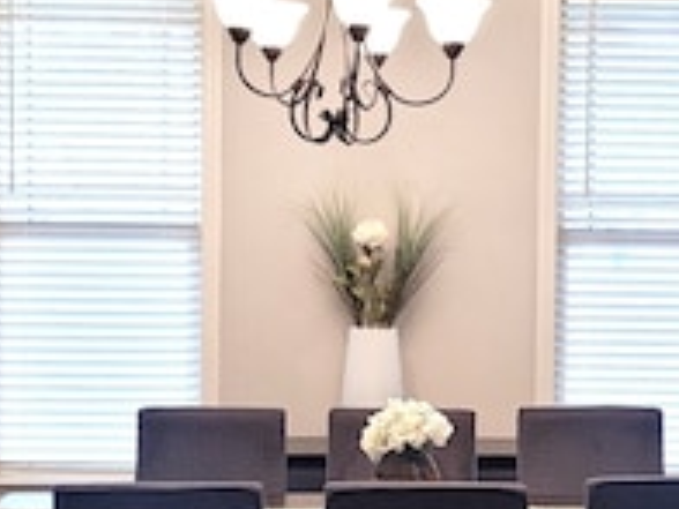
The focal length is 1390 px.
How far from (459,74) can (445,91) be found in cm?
33

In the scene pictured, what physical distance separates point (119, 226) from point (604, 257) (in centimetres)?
170

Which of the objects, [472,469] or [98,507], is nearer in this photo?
[98,507]

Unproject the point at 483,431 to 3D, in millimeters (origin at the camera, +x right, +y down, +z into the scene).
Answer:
(509, 623, 4866)

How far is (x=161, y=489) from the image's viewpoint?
109 inches

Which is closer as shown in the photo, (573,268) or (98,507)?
(98,507)

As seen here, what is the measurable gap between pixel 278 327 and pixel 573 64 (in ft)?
4.52

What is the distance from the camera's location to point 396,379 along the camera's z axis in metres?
4.70

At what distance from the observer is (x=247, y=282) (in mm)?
4878

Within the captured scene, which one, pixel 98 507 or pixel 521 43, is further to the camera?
pixel 521 43

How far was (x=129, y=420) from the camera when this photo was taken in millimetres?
4918

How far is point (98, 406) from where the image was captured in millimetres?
4917

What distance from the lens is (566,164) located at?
4.87m

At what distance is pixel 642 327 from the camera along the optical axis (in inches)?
192

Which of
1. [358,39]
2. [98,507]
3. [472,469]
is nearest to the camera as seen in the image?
[98,507]

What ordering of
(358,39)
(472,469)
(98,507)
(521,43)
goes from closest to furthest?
1. (98,507)
2. (358,39)
3. (472,469)
4. (521,43)

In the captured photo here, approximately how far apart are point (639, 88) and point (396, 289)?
111 cm

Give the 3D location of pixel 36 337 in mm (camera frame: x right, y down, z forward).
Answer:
(-1045, 292, 4924)

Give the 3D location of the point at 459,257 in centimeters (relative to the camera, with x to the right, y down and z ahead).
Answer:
(42, 1, 487)

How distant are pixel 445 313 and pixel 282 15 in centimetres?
176

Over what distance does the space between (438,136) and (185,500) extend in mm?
2365

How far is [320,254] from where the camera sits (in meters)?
4.86

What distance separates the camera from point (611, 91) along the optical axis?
16.0 ft
